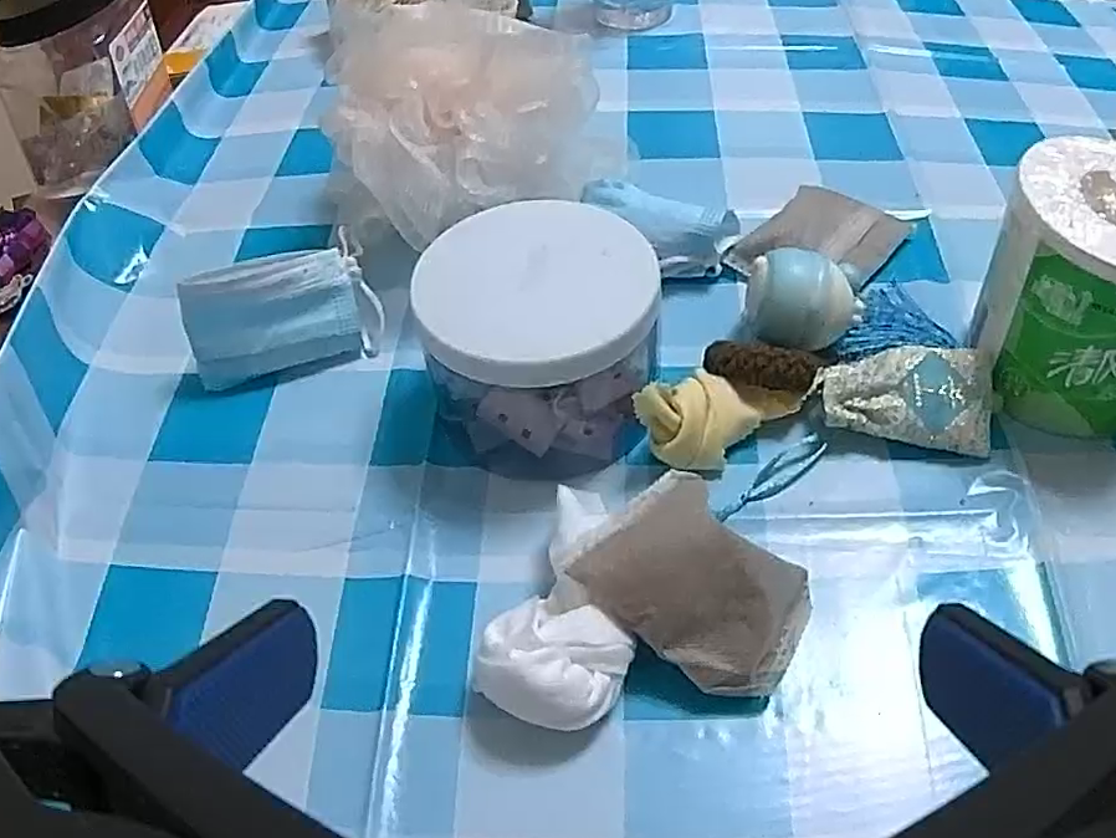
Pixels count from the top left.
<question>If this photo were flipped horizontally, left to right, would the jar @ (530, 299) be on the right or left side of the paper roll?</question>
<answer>right</answer>
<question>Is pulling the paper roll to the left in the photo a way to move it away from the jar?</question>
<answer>no</answer>
